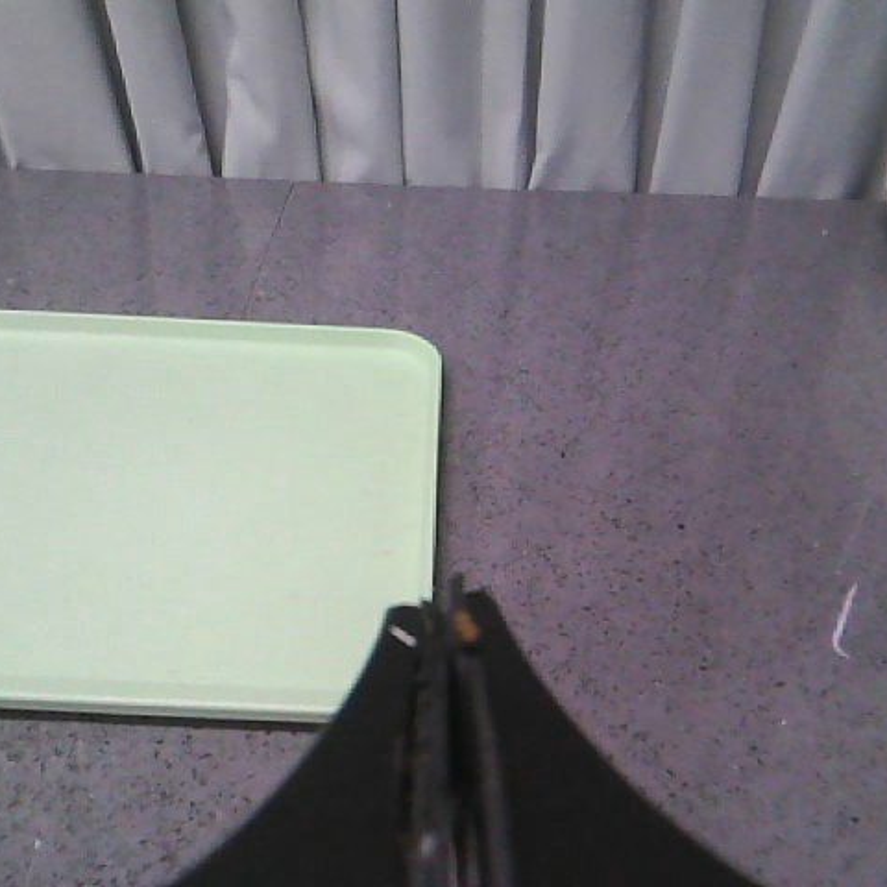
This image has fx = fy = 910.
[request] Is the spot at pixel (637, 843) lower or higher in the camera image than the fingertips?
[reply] lower
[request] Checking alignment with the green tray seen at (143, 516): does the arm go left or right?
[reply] left
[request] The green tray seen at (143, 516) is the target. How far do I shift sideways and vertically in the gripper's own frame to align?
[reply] left by 13.2 cm, down by 11.2 cm
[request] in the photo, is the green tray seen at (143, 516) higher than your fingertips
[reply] yes
